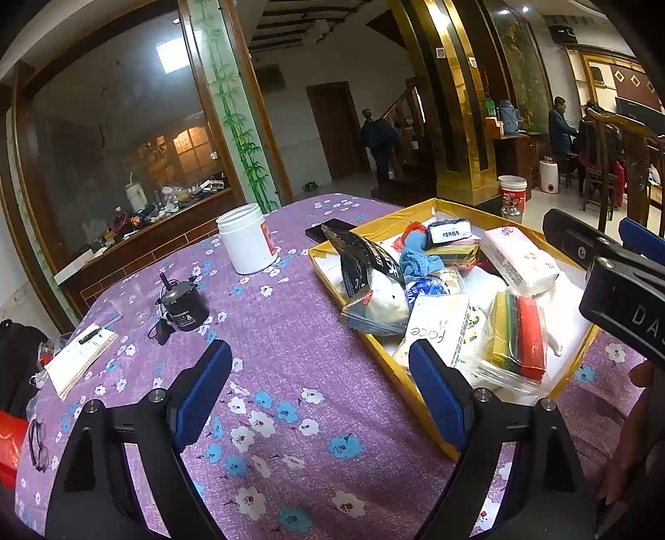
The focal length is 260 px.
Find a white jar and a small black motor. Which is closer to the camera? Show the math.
White jar: at (247, 239), depth ≈ 41.4 cm
Small black motor: at (183, 305), depth ≈ 32.0 cm
Comparison: 32.0 < 41.4
Answer: small black motor
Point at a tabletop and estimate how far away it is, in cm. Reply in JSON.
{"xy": [299, 357], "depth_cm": 24.1}
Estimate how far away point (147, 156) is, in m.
1.07
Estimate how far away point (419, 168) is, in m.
2.76
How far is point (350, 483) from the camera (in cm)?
12.2
